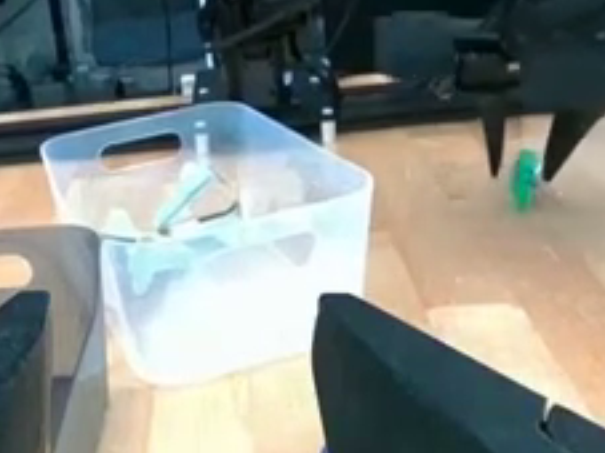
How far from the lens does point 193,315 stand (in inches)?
17.04

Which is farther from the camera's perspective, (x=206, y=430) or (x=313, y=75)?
(x=313, y=75)

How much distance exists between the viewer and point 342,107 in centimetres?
81.9

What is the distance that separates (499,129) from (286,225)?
0.204 meters

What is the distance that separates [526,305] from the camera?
20.39 inches

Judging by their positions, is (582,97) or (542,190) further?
(542,190)

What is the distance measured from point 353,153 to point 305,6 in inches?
5.35

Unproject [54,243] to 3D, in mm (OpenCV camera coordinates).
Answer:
(-126, 9, 428)

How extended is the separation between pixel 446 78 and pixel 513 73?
0.120 feet

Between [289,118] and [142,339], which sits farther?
[289,118]

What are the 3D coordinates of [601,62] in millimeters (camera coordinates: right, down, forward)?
(158, -90, 513)

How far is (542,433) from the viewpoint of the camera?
0.076 metres

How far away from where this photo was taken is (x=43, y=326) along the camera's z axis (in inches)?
3.67

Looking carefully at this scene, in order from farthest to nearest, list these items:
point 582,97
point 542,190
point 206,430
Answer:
point 542,190 > point 582,97 > point 206,430

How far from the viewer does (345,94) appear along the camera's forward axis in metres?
0.844

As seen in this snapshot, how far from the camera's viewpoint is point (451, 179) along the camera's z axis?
0.690 m

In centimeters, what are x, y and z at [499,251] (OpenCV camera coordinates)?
(11.7, 1.5, 57.9)

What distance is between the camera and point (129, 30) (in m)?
2.187

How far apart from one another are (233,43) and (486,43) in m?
0.228

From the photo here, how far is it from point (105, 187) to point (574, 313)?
0.330 m

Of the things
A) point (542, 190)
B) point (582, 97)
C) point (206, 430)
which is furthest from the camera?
point (542, 190)

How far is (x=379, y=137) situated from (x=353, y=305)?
695 mm

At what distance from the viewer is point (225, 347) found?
44.9 cm
